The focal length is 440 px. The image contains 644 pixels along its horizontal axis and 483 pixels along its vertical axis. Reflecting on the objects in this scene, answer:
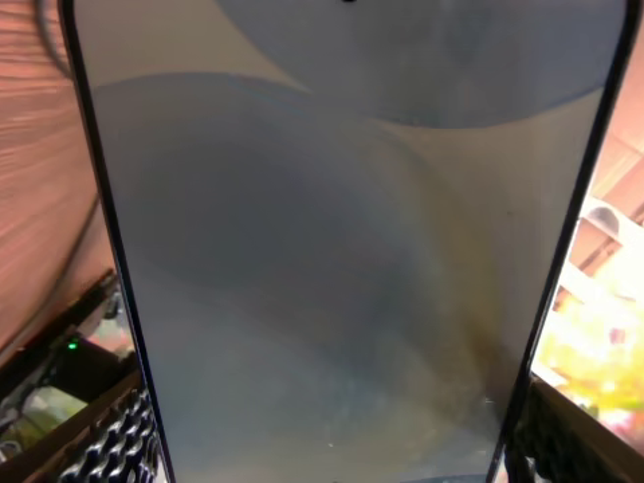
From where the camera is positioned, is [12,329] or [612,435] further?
[12,329]

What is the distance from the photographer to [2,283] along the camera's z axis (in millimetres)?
351

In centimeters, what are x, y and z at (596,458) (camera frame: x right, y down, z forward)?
(4.1, 3.3, 6.5)

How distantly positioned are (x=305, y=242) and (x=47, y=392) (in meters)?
0.532

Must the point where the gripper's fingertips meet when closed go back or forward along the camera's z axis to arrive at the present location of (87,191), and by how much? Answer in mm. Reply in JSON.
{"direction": "forward", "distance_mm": 321}

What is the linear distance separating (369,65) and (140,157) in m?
0.038

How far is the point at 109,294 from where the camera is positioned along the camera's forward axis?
0.600 metres

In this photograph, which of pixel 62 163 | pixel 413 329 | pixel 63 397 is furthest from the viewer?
pixel 63 397

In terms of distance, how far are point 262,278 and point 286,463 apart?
46 mm

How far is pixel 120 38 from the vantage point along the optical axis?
0.060m

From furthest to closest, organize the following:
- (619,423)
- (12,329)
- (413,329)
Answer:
(619,423), (12,329), (413,329)

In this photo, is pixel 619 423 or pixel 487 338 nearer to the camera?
pixel 487 338

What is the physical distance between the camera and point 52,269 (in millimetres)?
433

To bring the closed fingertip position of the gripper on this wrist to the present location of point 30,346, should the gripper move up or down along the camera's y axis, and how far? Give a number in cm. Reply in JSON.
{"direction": "down", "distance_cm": 8.1}

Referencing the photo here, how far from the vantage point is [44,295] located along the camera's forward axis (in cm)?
45.0

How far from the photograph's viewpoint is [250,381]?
0.283 ft

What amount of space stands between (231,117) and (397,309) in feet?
0.145

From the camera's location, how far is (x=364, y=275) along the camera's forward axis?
0.254ft

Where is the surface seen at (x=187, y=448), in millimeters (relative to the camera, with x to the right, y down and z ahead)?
(-30, 46, 95)

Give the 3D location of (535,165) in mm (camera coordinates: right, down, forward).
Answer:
(34, -12, 69)

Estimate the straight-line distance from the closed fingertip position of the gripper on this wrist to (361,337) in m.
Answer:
0.022

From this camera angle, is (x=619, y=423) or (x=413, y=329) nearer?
(x=413, y=329)

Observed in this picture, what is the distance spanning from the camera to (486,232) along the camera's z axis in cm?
7.4

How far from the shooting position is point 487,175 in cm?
7.0

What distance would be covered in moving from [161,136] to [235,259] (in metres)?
0.023

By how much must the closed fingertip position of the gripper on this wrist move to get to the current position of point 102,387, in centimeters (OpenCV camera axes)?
(-24.3, 12.9, 38.6)
